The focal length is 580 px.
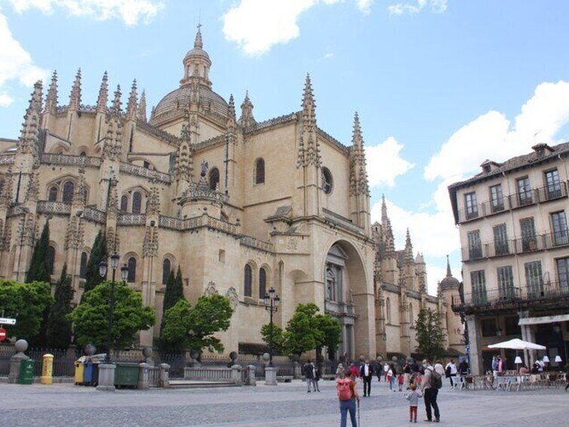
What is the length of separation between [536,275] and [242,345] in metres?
18.5

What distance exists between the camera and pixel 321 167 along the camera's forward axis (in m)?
47.1

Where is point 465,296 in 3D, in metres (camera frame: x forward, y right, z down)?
(34.79, 10.80, 4.97)

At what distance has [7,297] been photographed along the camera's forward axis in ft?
85.7

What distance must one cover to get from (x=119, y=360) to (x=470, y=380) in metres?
17.1

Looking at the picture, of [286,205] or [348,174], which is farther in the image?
[348,174]

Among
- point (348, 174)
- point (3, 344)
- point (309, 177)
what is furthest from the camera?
point (348, 174)

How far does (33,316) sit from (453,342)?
54.2 meters

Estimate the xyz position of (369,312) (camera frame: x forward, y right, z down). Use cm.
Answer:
(4883, 719, 834)

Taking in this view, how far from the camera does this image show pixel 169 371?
29217 mm

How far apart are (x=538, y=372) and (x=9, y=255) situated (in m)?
28.7

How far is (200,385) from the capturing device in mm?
24207

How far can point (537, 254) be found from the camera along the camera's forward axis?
31700mm

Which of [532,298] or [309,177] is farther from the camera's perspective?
[309,177]

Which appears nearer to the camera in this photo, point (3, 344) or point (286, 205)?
point (3, 344)

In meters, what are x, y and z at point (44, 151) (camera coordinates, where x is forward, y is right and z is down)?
(41.89, -17.55, -4.54)

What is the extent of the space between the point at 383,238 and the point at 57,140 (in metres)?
43.4

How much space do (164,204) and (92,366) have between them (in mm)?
21680

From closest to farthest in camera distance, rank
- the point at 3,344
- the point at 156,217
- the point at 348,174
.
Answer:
1. the point at 3,344
2. the point at 156,217
3. the point at 348,174

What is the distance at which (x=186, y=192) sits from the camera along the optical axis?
129ft

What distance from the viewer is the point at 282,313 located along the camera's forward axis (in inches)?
1608

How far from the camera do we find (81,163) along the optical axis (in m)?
39.5

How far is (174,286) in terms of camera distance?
34171 mm
